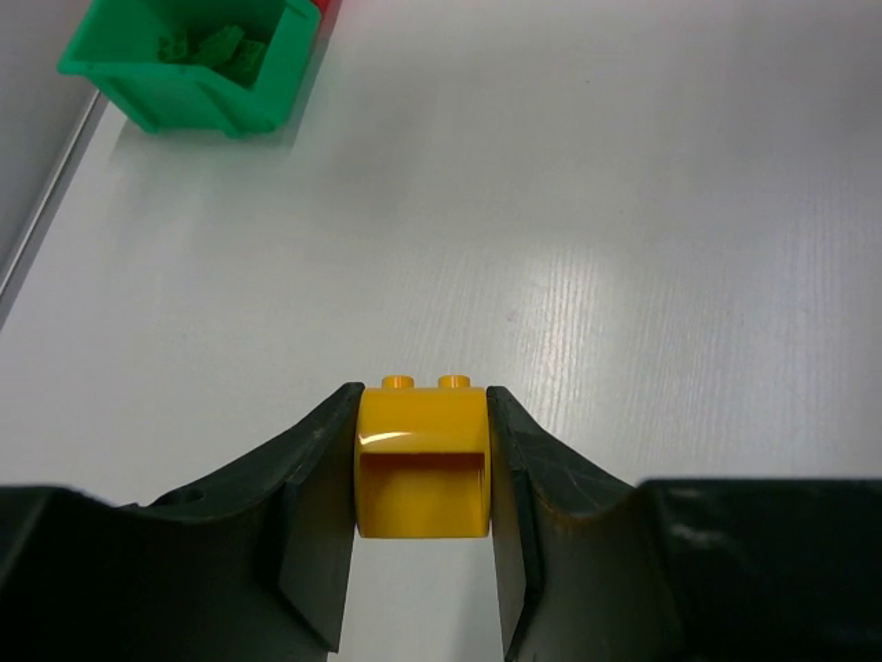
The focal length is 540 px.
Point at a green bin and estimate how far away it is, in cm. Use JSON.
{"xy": [115, 44], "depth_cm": 46.4}
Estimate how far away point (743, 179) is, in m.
0.362
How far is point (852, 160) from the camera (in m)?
0.349
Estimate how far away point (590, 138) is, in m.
0.397
